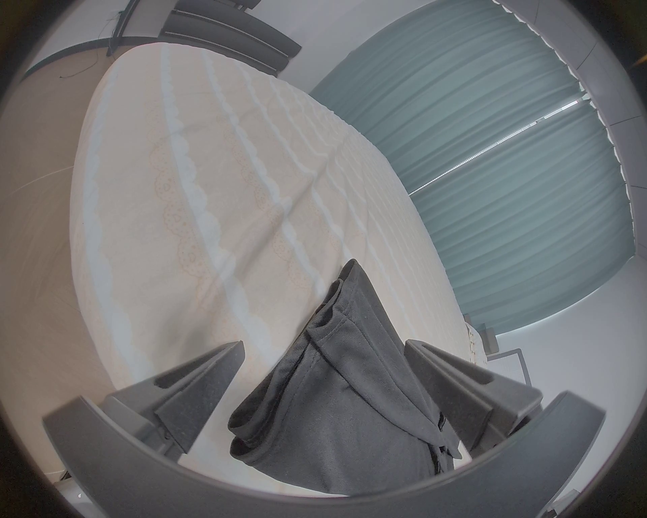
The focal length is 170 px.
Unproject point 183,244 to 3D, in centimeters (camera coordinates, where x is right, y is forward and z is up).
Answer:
(-8.7, 9.2, 0.9)

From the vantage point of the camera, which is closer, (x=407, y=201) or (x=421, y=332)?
(x=421, y=332)

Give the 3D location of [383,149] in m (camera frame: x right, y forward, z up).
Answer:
(0.573, 1.422, 1.019)

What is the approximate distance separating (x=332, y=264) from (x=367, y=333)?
0.08 meters

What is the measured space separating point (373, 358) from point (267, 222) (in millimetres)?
159

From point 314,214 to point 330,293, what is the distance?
0.09 meters

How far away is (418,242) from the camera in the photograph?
0.65 m

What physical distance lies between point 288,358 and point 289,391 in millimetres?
21

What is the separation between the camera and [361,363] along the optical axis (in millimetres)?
140

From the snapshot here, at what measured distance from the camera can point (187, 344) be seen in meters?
0.08

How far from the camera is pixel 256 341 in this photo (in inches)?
4.08

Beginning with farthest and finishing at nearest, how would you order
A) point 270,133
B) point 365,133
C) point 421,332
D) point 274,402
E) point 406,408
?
1. point 365,133
2. point 421,332
3. point 270,133
4. point 406,408
5. point 274,402

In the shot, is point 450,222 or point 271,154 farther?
point 450,222

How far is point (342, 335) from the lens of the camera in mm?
132

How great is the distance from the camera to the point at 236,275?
0.11 meters

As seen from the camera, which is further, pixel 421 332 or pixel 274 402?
pixel 421 332

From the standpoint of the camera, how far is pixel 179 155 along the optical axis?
0.340ft

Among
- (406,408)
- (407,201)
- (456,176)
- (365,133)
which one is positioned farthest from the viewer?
(365,133)

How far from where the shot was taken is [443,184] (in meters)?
1.25

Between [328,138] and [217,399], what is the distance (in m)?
0.46

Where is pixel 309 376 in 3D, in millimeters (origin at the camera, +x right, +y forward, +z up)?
(-9, 107, -81)

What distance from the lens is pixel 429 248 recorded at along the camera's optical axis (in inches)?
33.18

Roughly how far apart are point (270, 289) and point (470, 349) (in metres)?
1.53
